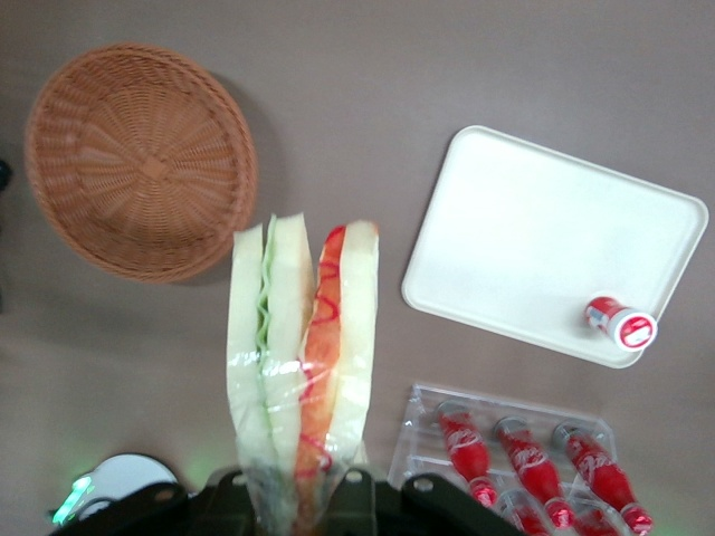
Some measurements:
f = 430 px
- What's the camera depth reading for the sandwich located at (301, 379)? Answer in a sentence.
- The camera sees the sandwich located at (301, 379) at a depth of 11.8 cm.
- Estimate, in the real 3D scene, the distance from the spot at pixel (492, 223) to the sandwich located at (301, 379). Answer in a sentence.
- Going straight from the spot at pixel (492, 223) to the sandwich located at (301, 379) covers 53.4 cm.
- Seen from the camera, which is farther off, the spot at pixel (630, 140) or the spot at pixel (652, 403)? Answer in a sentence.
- Of the spot at pixel (630, 140) and the spot at pixel (652, 403), the one sitting further away is the spot at pixel (652, 403).
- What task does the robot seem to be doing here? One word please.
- Sorting
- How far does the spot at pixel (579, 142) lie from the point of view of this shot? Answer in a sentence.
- From the viewpoint of this photo, the spot at pixel (579, 142) is 57.9 cm away.
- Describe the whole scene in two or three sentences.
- A black gripper at the bottom edge has clear-wrapped food at its jaws, with white bread, a green leafy layer and an orange-red sausage with red sauce. On the grey surface there's an empty round woven basket at upper left and a white rectangular tray at right with a small red and white bottle lying on it. A clear plastic container at lower right holds several red bottles, and a white rounded object with a green glow is at lower left.
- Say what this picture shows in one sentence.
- A wrist camera looks down at a gripper with wrapped sandwich-like food at its jaws, above a grey surface with a round wicker basket, a white tray and a clear container of red bottles.
